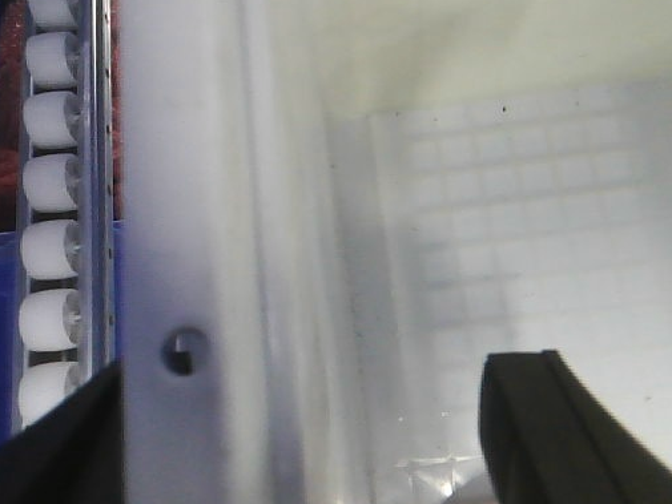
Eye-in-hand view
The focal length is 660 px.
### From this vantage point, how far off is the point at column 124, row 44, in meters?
About 0.083 m.

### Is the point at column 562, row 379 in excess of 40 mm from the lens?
Yes

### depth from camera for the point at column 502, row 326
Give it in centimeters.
The camera is 30.5 cm from the point at column 502, row 326.

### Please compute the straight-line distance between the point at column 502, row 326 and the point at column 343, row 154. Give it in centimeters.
~11.0 cm

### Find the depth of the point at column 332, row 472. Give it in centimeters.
18.1 cm.

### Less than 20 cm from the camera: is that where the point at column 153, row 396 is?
Yes

